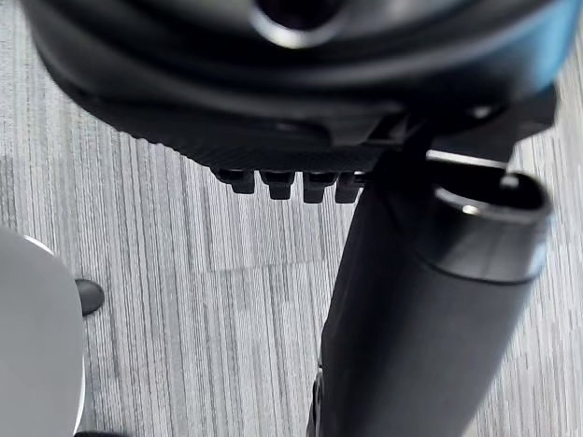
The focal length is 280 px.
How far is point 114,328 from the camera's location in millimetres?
508

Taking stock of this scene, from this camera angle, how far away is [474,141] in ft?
0.146

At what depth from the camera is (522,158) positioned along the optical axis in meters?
1.220

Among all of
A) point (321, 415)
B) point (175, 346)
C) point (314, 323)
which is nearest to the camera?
point (321, 415)

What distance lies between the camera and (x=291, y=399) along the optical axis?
0.629 metres

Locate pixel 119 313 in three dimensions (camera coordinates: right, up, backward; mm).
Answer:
(-315, -174, -514)

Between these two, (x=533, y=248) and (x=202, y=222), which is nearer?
(x=533, y=248)

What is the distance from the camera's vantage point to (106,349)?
49.9cm

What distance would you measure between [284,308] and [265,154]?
627 millimetres

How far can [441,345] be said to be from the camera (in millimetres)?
42

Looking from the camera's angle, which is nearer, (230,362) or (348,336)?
(348,336)

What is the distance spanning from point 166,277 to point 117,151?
0.833 feet

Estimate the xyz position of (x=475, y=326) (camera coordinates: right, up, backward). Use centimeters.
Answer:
(2.8, -1.7, -4.1)

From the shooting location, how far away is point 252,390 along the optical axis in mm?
594

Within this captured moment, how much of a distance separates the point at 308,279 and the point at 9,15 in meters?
0.760

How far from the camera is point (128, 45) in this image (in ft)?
0.131

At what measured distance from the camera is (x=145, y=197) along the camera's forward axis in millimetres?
553

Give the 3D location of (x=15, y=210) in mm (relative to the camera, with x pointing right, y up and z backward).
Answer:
(-456, 12, -475)

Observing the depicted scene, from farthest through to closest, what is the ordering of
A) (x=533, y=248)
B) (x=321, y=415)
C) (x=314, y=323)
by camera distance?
(x=314, y=323), (x=321, y=415), (x=533, y=248)

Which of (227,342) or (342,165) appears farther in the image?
(227,342)

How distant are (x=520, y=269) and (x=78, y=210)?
62.3 cm

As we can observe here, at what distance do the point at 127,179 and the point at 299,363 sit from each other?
542mm

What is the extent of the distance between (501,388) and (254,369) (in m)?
1.021
